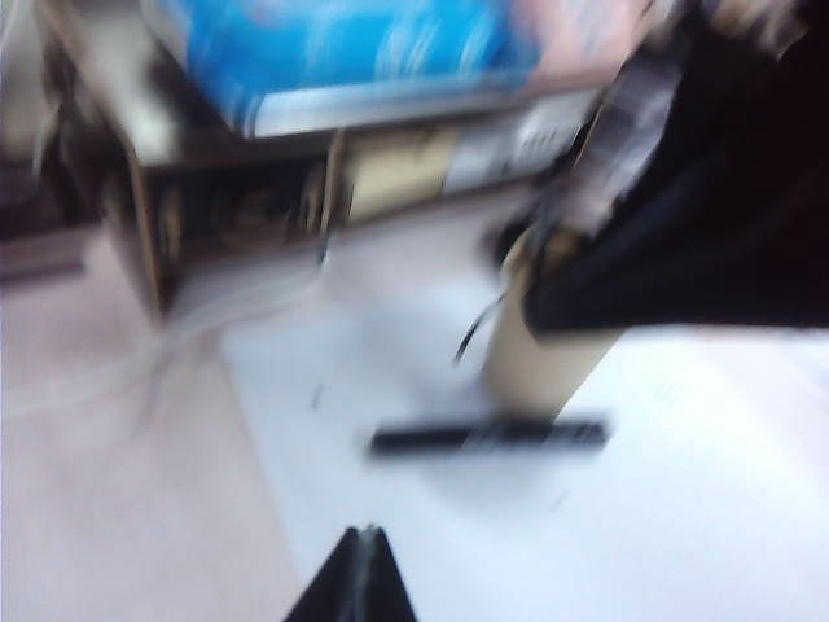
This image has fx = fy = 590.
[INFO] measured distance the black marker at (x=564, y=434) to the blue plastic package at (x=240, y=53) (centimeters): 26
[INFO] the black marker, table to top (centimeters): 2
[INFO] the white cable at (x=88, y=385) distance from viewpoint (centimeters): 32
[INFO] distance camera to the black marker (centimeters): 34
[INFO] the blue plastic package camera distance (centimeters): 29
